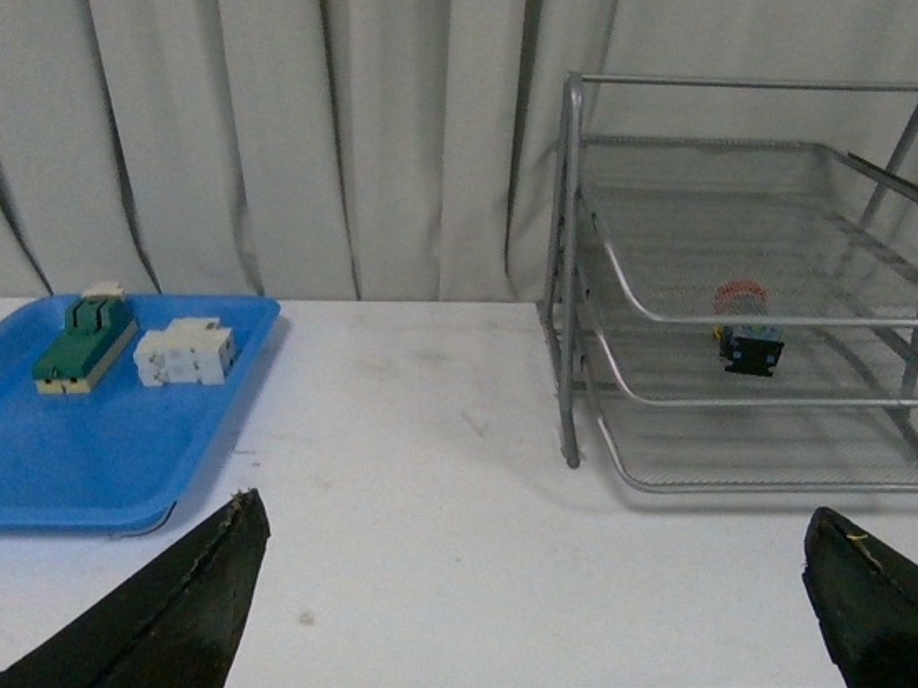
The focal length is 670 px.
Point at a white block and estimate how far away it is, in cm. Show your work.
Position in the image: (184, 353)
Opposite edges: (134, 351), (235, 351)
Apparent span = 235 - 134 = 101 px
Physical span ≈ 8.6 cm
Distance from the camera = focal length * physical span / apparent span = 670 * 8.6 / 101 = 57.0 cm
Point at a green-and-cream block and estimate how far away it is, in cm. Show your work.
Position in the image: (79, 344)
Opposite edges: (47, 393), (121, 295)
Apparent span = sqrt((121 - 47)^2 + (393 - 295)^2) = 123 px
Physical span ≈ 11.8 cm
Distance from the camera = focal length * physical span / apparent span = 670 * 11.8 / 123 = 64.3 cm
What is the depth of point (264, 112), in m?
0.616
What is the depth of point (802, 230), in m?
0.659
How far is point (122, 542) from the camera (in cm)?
43.2
